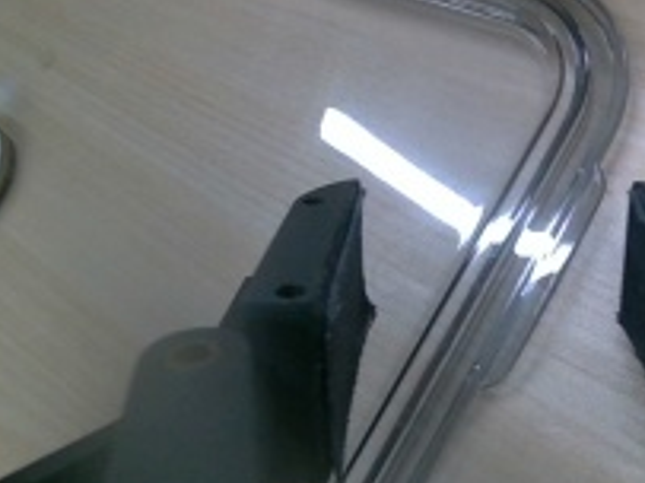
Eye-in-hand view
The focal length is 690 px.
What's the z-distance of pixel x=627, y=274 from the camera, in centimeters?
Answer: 9.9 cm
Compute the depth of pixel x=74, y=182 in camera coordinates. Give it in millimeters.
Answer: 183 mm
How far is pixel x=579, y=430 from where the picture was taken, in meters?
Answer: 0.108 m
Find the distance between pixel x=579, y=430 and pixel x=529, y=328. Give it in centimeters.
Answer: 1.9 cm
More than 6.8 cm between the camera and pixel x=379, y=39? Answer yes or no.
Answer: yes
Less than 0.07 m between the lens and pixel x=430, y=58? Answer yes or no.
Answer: no
